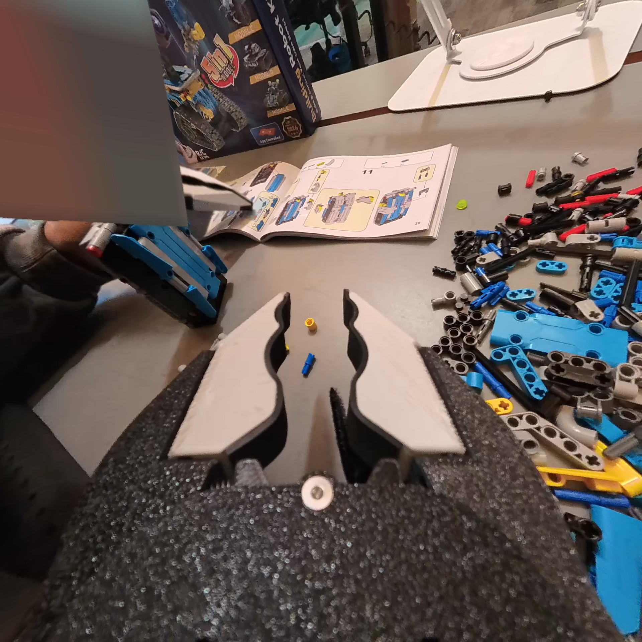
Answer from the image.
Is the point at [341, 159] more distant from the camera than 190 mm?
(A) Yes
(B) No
(A) Yes
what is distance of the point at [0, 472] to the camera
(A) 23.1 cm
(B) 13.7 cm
(A) 23.1 cm
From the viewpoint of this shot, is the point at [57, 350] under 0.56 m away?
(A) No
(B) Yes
(B) Yes
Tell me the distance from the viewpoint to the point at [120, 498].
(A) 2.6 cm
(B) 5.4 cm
(B) 5.4 cm
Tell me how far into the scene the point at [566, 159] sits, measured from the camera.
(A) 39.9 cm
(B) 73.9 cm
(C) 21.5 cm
(C) 21.5 cm
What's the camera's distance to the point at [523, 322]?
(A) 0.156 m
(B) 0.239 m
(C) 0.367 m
(A) 0.156 m
